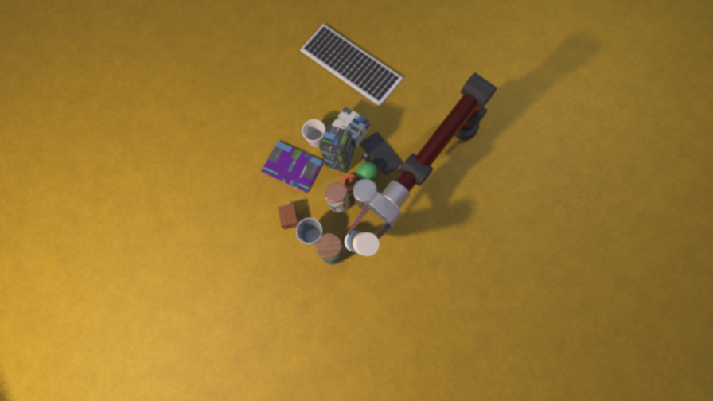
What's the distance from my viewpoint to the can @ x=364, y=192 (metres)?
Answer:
1.43 m
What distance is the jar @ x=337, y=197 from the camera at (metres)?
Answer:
1.41 m
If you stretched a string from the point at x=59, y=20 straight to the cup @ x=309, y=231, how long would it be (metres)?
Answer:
1.27 m
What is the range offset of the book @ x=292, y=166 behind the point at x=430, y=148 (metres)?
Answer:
0.24 m
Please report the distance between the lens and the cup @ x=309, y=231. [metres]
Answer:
1.52 m
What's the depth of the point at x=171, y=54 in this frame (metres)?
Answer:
1.72 m
